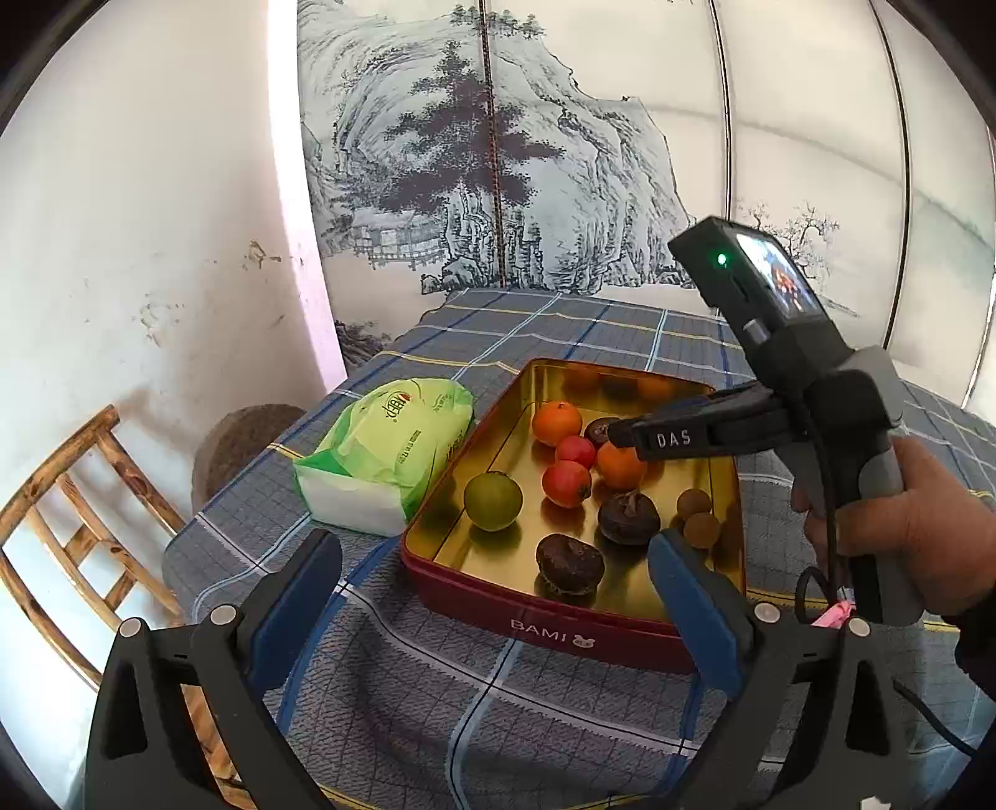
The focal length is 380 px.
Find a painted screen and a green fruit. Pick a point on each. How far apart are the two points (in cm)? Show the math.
Painted screen: pixel (498, 156), depth ≈ 65.7 cm
Green fruit: pixel (492, 500), depth ≈ 23.2 cm
Offset in the image plane ≈ 59.9 cm
Depth offset = 65.7 - 23.2 = 42.5 cm
Total distance = sqrt(offset in the image plane^2 + depth offset^2) = sqrt(59.9^2 + 42.5^2) = 73.4 cm
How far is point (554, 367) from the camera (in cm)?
35.1
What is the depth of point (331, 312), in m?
0.970
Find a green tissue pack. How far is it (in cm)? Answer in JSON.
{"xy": [386, 455], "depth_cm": 23.3}
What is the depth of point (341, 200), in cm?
77.4
